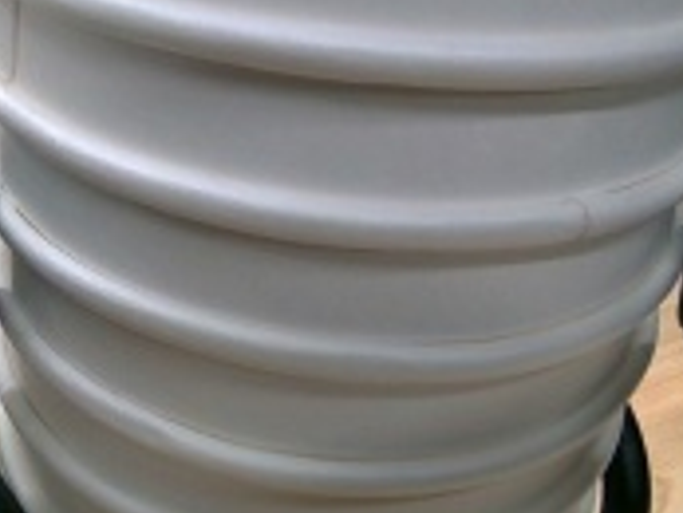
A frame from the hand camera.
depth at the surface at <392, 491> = 7.5 cm
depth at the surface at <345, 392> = 7.1 cm
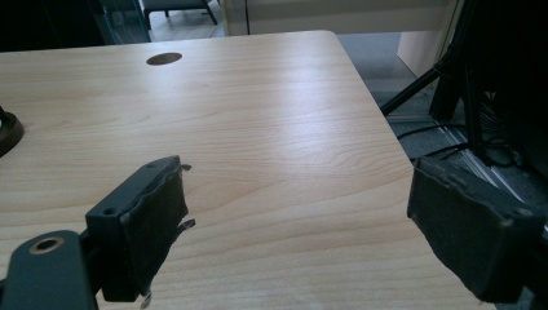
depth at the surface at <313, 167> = 19.9 cm
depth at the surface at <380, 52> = 217.9 cm
